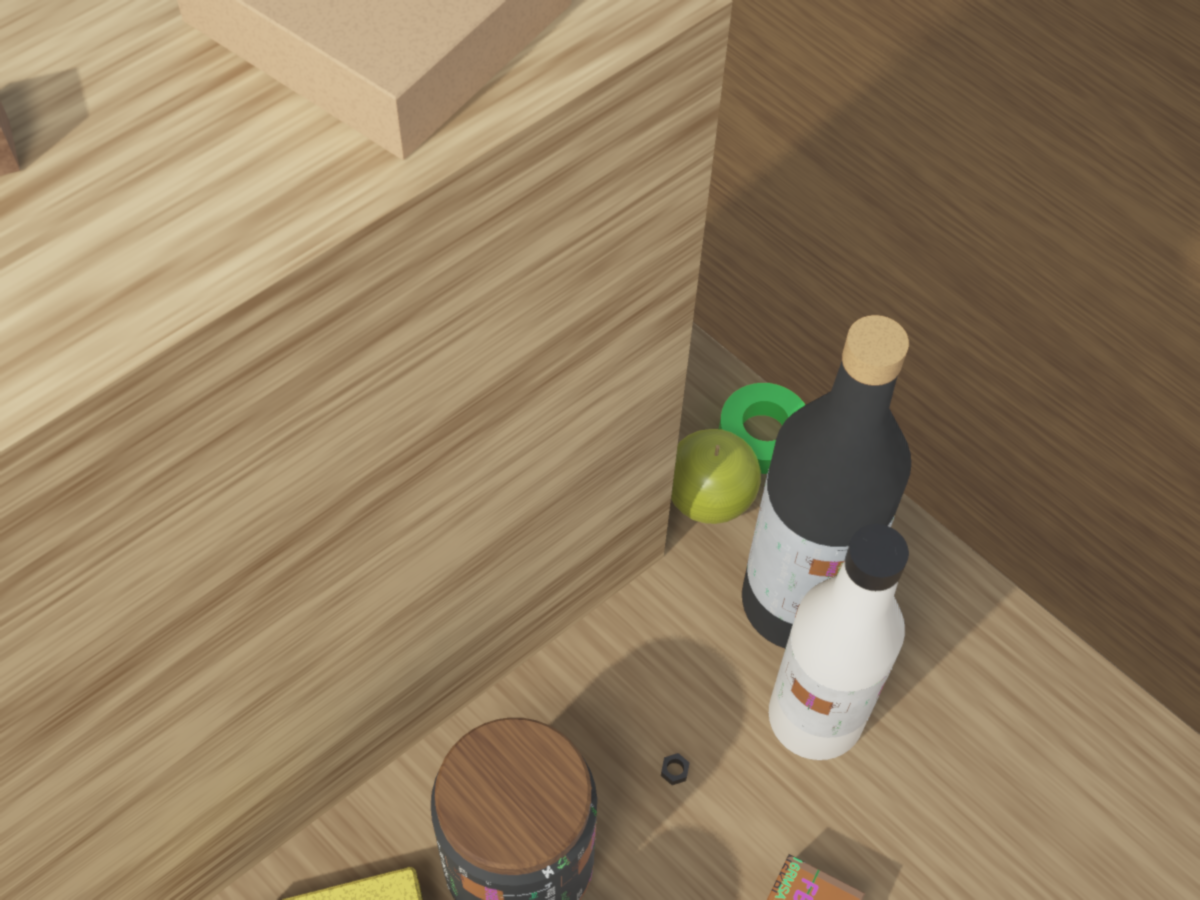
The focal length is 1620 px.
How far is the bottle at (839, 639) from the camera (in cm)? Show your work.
Real span ≈ 5.8 cm
Opposite edges: (793, 624), (895, 658)
Span in pixels = √((895 - 793)² + (658 - 624)²) = 108 px
Distance from the camera = focal length × real span / span in pixels = 1620 × 5.8 / 108 = 87.0 cm
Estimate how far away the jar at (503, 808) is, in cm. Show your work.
Real span ≈ 8.7 cm
Opposite edges: (431, 808), (596, 808)
Span in pixels = 596 - 431 = 165 px
Distance from the camera = focal length × real span / span in pixels = 1620 × 8.7 / 165 = 85.4 cm
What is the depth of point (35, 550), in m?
0.583
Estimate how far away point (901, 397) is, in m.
2.116
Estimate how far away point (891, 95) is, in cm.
237.5
